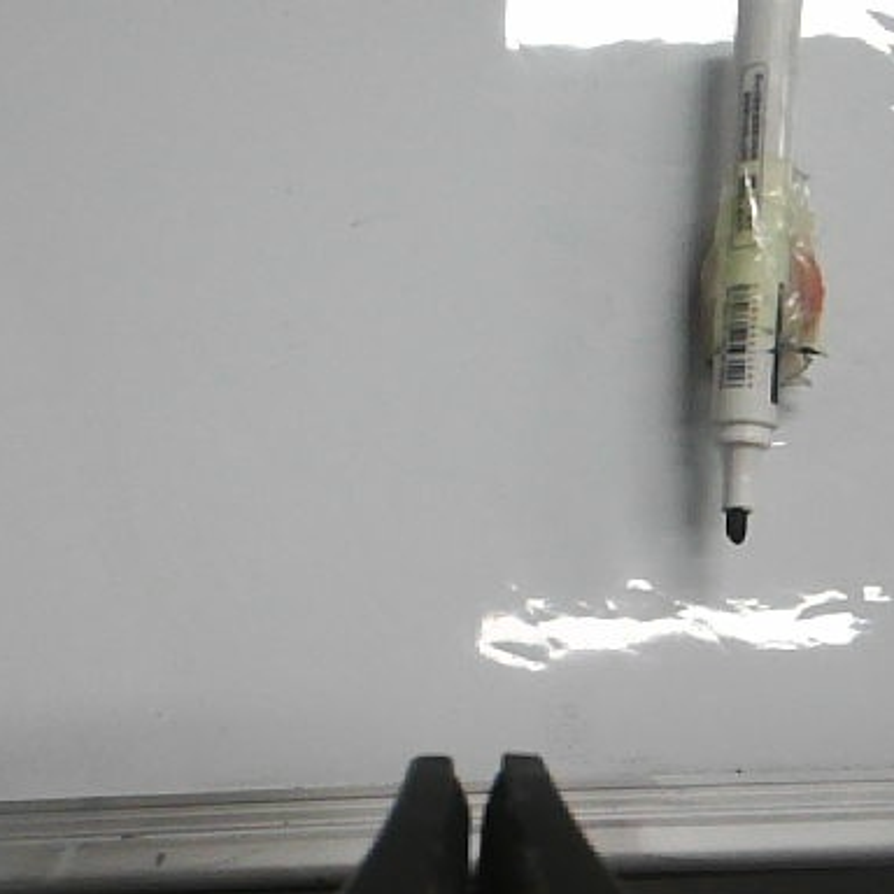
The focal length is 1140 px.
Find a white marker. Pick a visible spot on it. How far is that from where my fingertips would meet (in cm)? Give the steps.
Where the fingertips would meet: pixel (472, 838), depth ≈ 11.6 cm
White marker: pixel (750, 250), depth ≈ 25.7 cm
Forward = object depth − fingertip depth = 25.7 − 11.6 = 14.1 cm
Right of the fingertips ≈ 6.2 cm
Down from the fingertips ≈ -9.1 cm
Straight-line distance = √(forward² + right² + down²) = √(14.1² + 6.2² + (-9.1)²) = 17.9 cm
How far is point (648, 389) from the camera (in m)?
0.28
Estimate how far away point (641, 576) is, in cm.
27.2
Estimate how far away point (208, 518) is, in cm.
27.0
